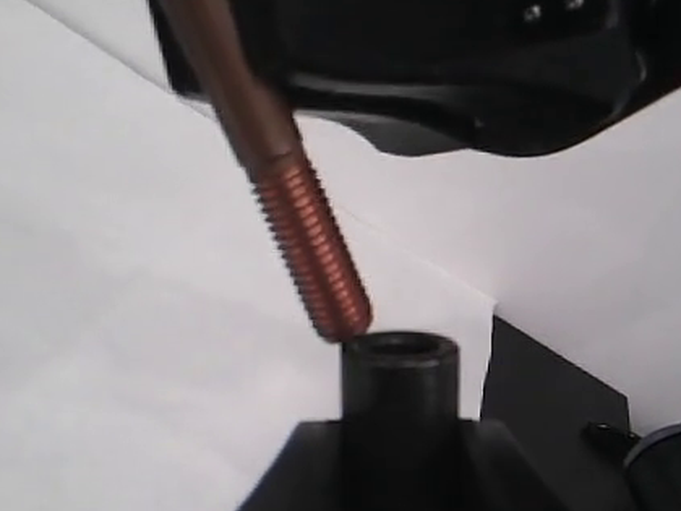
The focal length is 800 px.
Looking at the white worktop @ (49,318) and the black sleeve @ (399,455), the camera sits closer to the black sleeve.
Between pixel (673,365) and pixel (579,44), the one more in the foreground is pixel (579,44).
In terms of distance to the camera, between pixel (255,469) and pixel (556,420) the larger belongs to pixel (556,420).
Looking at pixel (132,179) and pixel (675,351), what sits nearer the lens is pixel (132,179).
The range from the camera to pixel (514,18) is 0.141m.
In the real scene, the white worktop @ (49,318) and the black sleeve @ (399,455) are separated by 0.474m, point to point.
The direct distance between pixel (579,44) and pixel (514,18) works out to 0.013m.
